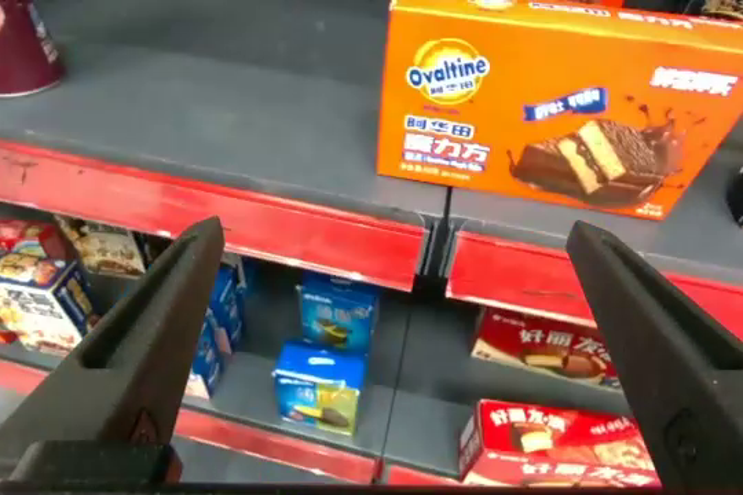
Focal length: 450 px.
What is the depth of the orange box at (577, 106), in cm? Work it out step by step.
True size ≈ 15.4 cm
Edges: (383, 83), (733, 125)
Apparent size = √((733 - 383)² + (125 - 83)²) = 353 px
Depth = focal length × true size / apparent size = 450 × 15.4 / 353 = 19.6 cm
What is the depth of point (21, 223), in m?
0.52
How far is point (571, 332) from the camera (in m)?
0.52
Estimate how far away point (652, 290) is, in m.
0.10
